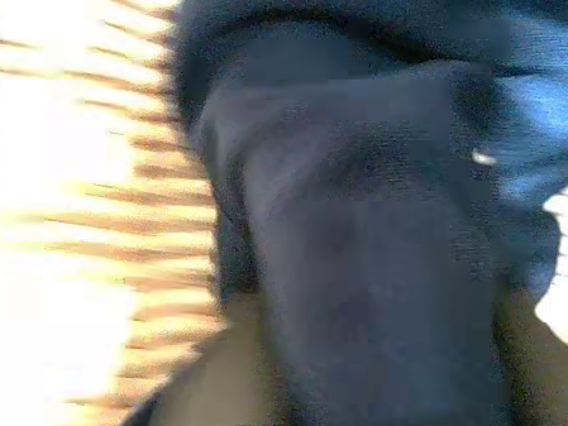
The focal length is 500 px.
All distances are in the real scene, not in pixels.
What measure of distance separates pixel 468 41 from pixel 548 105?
2.4 cm

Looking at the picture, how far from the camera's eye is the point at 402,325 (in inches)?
2.67

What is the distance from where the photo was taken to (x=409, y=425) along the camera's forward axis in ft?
0.20

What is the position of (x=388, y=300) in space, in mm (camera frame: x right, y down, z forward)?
(15, 12, 69)

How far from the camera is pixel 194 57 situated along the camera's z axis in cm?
10.7

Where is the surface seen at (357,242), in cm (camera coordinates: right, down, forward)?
(1.1, 0.4, 7.4)

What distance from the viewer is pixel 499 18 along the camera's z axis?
0.11 m

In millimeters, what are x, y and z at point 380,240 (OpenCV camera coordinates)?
(14, 4, 73)

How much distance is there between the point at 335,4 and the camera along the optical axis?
101mm

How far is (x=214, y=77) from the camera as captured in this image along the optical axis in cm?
10.5

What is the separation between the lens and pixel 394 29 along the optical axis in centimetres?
10.3

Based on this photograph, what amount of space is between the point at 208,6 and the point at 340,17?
0.090ft

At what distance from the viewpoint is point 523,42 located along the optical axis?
110 mm

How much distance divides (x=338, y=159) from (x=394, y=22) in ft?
0.14

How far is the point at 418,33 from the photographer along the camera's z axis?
10.4 cm
